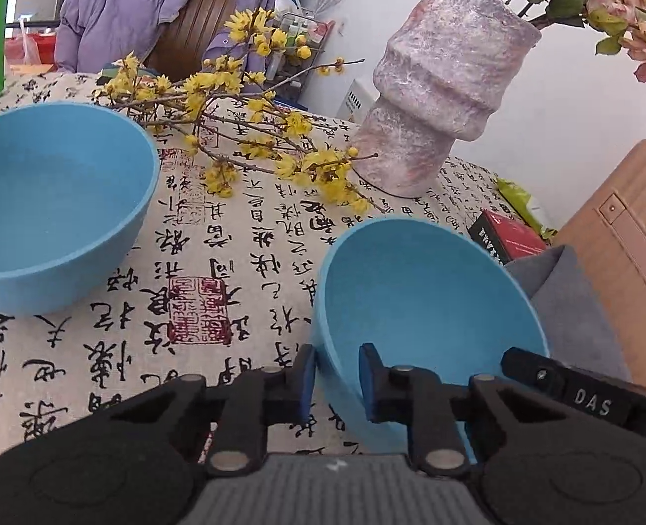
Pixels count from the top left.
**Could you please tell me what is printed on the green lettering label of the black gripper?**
The lettering on the black gripper is white rather than green, and it reads "DAS".

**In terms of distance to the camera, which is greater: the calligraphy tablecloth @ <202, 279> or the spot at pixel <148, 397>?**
calligraphy tablecloth @ <202, 279>

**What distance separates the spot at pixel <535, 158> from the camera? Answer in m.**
0.58

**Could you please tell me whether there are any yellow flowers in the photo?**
Yes, there are yellow flowers on a branch lying on the table.

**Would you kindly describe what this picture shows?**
A black gripper reaches toward a blue bowl on a table covered with a calligraphy-patterned cloth, with another blue bowl, a branch of yellow flowers and a mottled vase nearby.

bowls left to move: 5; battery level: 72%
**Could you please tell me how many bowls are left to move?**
5 bowls

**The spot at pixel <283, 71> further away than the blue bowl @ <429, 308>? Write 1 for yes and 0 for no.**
1

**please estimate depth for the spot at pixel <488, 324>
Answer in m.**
0.21

